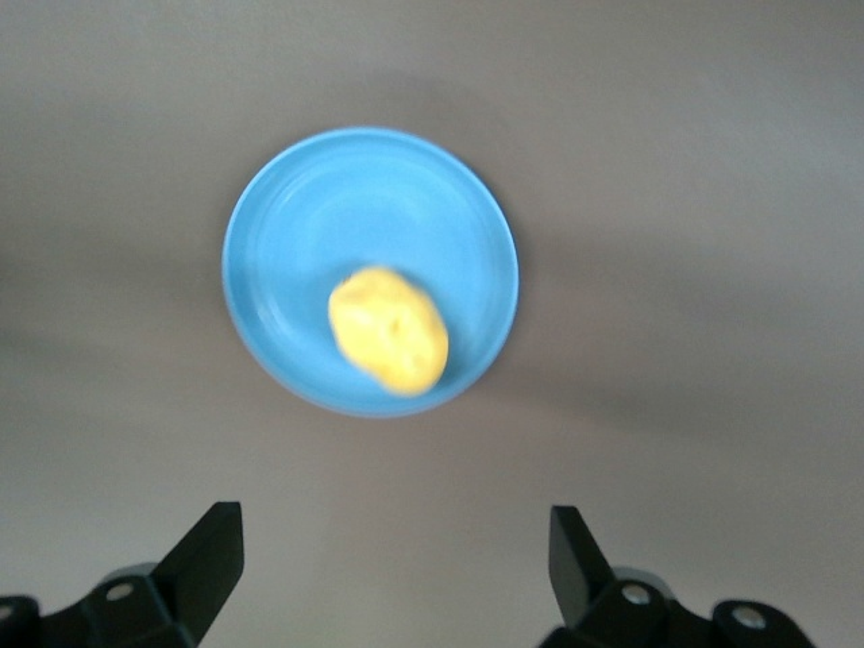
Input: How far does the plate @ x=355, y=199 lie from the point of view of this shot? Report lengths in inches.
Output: 13.8 in
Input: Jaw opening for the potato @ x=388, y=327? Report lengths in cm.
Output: 8.8 cm
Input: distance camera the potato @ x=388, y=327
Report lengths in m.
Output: 0.331 m
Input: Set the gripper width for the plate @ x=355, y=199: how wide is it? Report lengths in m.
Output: 0.198 m
